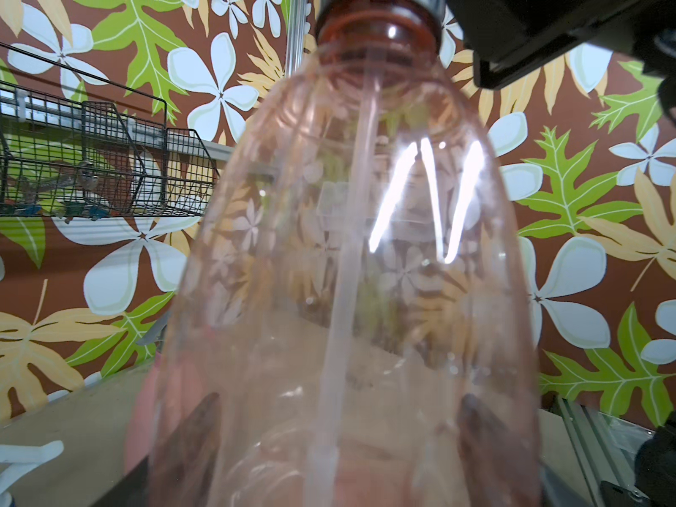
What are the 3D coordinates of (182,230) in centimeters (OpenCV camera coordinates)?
(-32.3, -4.5, 59.5)

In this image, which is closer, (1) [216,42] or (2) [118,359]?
(2) [118,359]

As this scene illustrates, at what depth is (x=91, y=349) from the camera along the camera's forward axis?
1.599ft

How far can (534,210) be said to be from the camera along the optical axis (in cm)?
55.9

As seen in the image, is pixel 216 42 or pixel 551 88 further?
pixel 216 42

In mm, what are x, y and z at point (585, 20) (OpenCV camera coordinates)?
(85, -75, 95)

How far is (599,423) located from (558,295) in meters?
0.224

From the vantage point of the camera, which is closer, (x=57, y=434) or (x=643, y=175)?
(x=57, y=434)

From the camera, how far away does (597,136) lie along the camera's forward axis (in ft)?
1.643

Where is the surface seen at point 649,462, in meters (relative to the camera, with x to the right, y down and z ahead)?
(0.320, 0.200, 0.289)

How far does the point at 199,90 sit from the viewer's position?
1.843ft

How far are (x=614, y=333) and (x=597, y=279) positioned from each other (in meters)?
0.100

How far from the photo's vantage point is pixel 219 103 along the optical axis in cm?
60.4

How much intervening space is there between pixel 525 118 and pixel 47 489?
870 mm

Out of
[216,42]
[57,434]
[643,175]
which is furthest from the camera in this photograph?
[216,42]

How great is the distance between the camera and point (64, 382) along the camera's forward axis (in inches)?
18.18

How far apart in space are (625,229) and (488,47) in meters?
0.598

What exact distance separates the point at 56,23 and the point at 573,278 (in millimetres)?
905

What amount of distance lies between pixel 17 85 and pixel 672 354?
103.9cm

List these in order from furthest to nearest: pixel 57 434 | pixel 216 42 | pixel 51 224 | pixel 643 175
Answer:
1. pixel 216 42
2. pixel 643 175
3. pixel 51 224
4. pixel 57 434

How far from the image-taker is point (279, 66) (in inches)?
29.11

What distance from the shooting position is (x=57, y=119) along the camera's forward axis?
373mm

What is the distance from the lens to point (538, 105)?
0.535m
